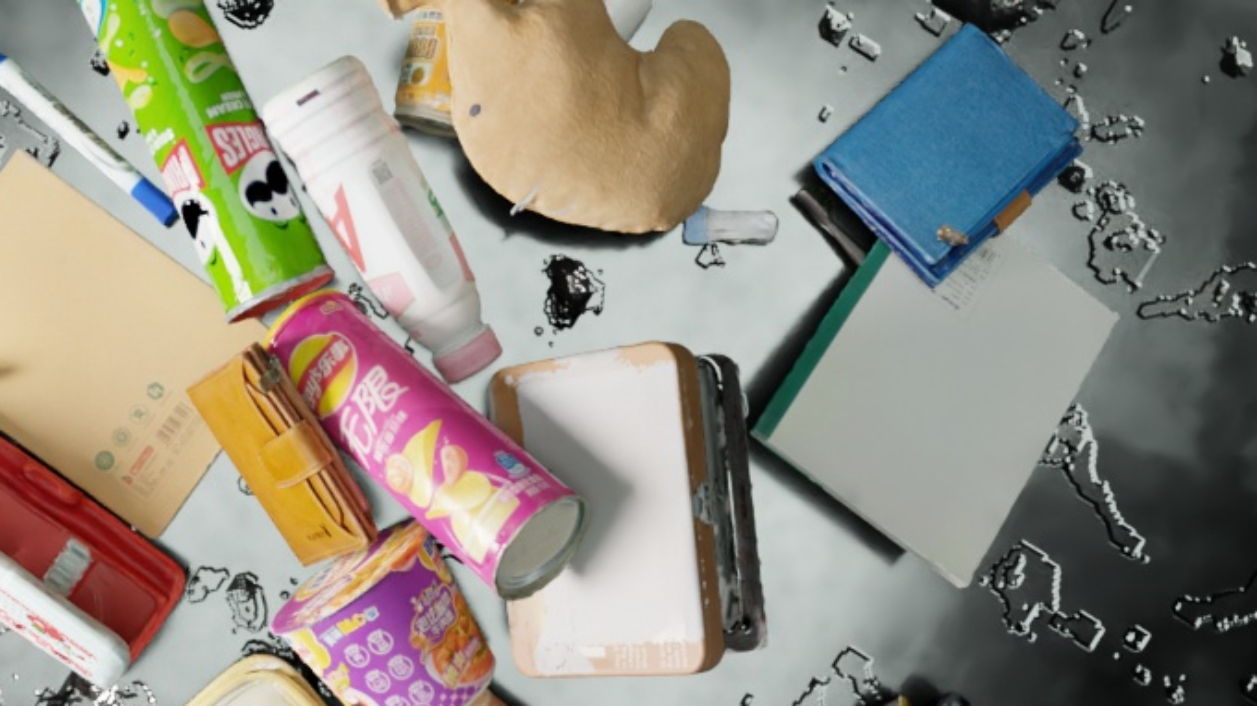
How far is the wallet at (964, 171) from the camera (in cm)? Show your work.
Edges: (872, 230), (1028, 74)
Real size across the view ≈ 13.1 cm
Apparent size = √((1028 - 872)² + (230 - 74)²) = 221 px
Focal length ≈ 1700 px
Distance from the camera = focal length × real size / apparent size = 1700 × 13.1 / 221 = 100.8 cm
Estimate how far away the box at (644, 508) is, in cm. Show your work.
Edges: (634, 343), (634, 676)
Real size across the view ≈ 18.6 cm
Apparent size = 676 - 343 = 333 px
Distance from the camera = focal length × real size / apparent size = 1700 × 18.6 / 333 = 95.0 cm
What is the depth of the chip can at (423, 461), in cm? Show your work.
Edges: (276, 318), (564, 568)
Real size across the view ≈ 21.3 cm
Apparent size = √((564 - 276)² + (568 - 318)²) = 381 px
Distance from the camera = focal length × real size / apparent size = 1700 × 21.3 / 381 = 95.0 cm
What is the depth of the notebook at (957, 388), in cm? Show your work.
Edges: (1029, 246), (854, 514)
Real size across the view ≈ 18.6 cm
Apparent size = √((1029 - 854)² + (514 - 246)²) = 320 px
Distance from the camera = focal length × real size / apparent size = 1700 × 18.6 / 320 = 98.8 cm
